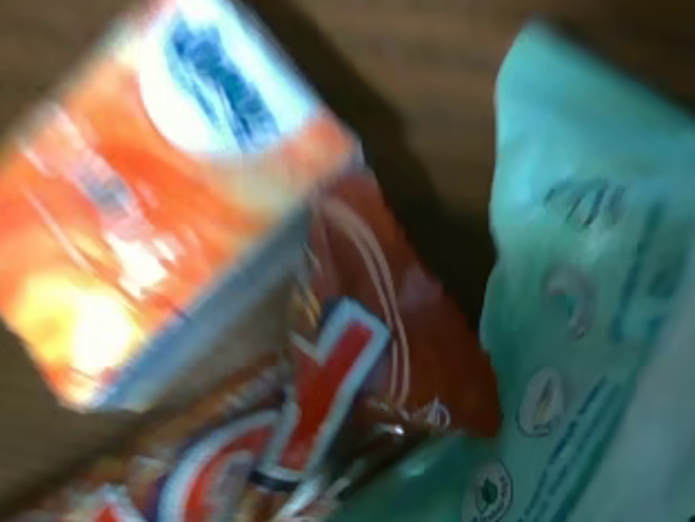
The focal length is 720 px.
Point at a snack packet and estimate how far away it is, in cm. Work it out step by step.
Location: (118, 227)
Edge pixels: (18, 333), (288, 63)
Apparent size = √((288 - 18)² + (333 - 63)²) = 382 px
Actual size ≈ 7.2 cm
Distance = focal length × actual size / apparent size = 720 × 7.2 / 382 = 13.6 cm
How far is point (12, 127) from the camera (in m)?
0.17
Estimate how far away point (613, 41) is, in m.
0.15
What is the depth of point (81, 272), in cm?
13.4
